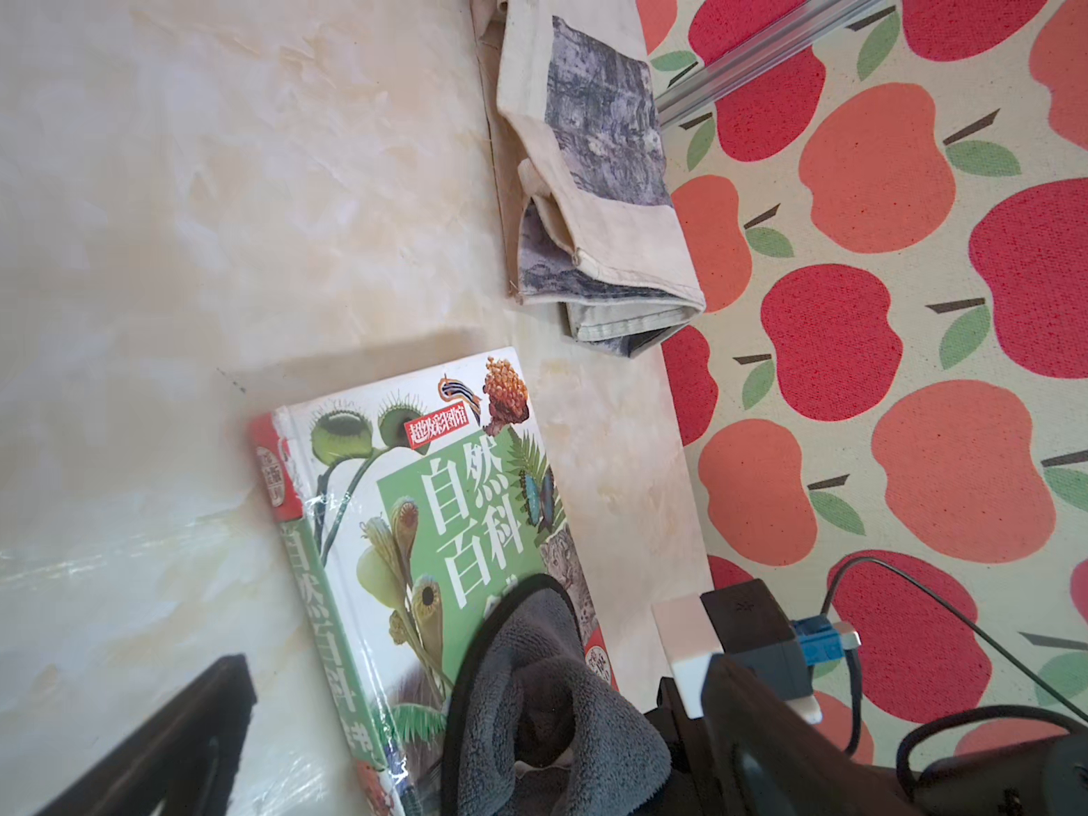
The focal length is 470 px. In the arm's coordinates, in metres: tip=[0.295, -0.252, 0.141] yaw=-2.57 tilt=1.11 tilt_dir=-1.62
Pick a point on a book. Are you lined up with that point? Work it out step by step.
Book: pixel (452, 492)
Where the gripper would land if lowered straight down: (213, 639)
Offset right in the picture: about 0.095 m
Offset up in the picture: about 0.060 m
Picture right, in the arm's axes = (cos(yaw), sin(yaw)) = (cos(-2.57), sin(-2.57)) = (-0.841, -0.541)
Picture up, in the arm's axes = (-sin(yaw), cos(yaw)) = (0.541, -0.841)
Move = offset right * picture right + offset up * picture up = 0.095 * (-0.841, -0.541) + 0.060 * (0.541, -0.841) = (-0.047, -0.102) m
New position = tip + move = (0.295, -0.252) + (-0.047, -0.102) = (0.248, -0.354) m
Length of the move = sqrt((-0.047)^2 + (-0.102)^2) = 0.112 m
Lined up (within 0.02 m)? 0.112 >= 0.02, so no
